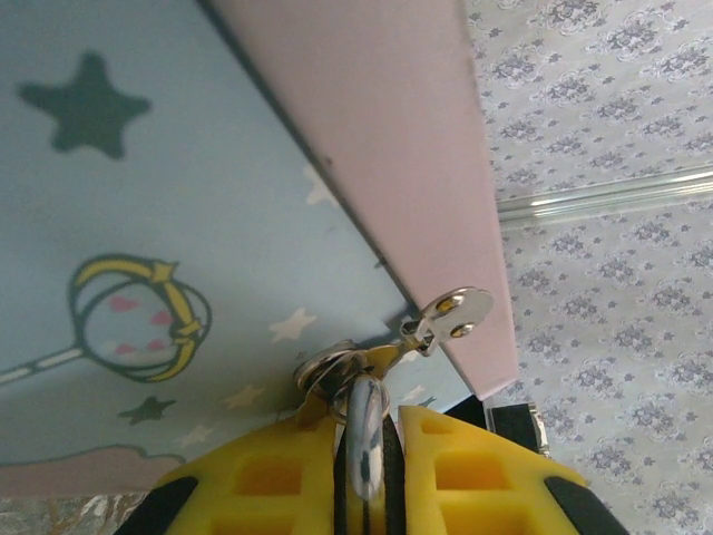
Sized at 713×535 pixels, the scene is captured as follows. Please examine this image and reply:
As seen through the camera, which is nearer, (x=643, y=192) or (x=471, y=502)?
(x=471, y=502)

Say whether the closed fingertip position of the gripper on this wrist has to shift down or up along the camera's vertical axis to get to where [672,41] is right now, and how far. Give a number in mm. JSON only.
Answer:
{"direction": "up", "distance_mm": 298}

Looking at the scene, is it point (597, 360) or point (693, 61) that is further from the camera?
point (597, 360)

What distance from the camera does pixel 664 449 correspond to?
602 mm

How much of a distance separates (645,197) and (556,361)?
0.32 metres

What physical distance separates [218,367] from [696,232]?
845mm

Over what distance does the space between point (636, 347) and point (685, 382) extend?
0.08 meters

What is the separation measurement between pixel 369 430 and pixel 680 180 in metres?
0.85

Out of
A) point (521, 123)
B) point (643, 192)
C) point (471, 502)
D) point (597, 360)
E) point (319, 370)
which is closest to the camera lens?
point (471, 502)

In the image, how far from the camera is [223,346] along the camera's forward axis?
0.07 meters

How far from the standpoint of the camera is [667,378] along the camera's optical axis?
63.4cm

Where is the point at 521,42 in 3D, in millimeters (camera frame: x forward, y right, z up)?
(507, 187, 264)

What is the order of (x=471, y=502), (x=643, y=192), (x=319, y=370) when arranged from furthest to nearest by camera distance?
(x=643, y=192), (x=319, y=370), (x=471, y=502)

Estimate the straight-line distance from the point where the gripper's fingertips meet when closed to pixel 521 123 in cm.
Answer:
62.8

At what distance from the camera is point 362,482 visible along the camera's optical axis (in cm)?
5.8

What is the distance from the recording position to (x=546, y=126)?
629 millimetres

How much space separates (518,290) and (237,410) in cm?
74.3

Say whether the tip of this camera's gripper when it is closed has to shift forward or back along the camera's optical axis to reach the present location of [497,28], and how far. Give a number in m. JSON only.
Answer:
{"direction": "forward", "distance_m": 0.397}

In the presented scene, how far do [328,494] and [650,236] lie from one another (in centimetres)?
82.4

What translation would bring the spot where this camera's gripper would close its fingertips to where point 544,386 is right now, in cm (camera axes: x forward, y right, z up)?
(59.5, 28.7, -15.2)

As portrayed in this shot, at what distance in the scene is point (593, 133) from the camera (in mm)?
640

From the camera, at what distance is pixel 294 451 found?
0.07m

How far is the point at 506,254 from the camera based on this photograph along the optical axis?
0.80m

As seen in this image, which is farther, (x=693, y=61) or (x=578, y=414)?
(x=578, y=414)

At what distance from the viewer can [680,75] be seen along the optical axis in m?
0.54

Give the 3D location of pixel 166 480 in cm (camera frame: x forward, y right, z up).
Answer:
(6.3, -2.9, -3.1)

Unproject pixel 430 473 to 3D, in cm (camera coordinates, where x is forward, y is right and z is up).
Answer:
(6.5, 1.0, -3.0)
